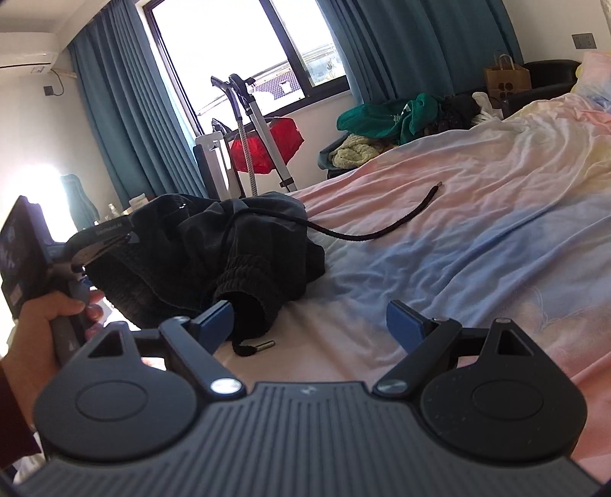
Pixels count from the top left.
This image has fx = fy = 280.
how far away is the surface at (348, 28) from the camera in this shot
I need it in m. Reply in plain English.
Answer:
The surface at (348, 28) lies at roughly 1.33 meters from the camera.
Where along the depth axis is the surface at (492, 184), counting from the camera? I need it in m. Reply in plain English.
Answer:
From where the picture was taken, the surface at (492, 184) is about 0.40 meters away.
Distance between the surface at (325, 219) and the surface at (138, 115) please
I need it in m. Reply in plain English.
Answer:
As the crow flies, the surface at (325, 219) to the surface at (138, 115) is 1.87 meters.
what is distance of the surface at (138, 115) to the camera
I need it in m. Reply in plain English.
Answer:
The estimated depth of the surface at (138, 115) from the camera is 1.63 meters.
By what amount is the surface at (267, 138) deeper than the surface at (325, 219)? I need it in m. Reply in plain English.
Answer:
The distance from the camera to the surface at (267, 138) exceeds that to the surface at (325, 219) by 0.68 meters.
i need the depth for the surface at (492, 52)
I need it in m. Reply in plain English.
Answer:
Along the camera's viewing axis, the surface at (492, 52) is 1.31 meters out.
depth from camera for the surface at (352, 82)
I need it in m. Reply in plain English.
Answer:
The distance between the camera and the surface at (352, 82) comes out to 1.51 meters.
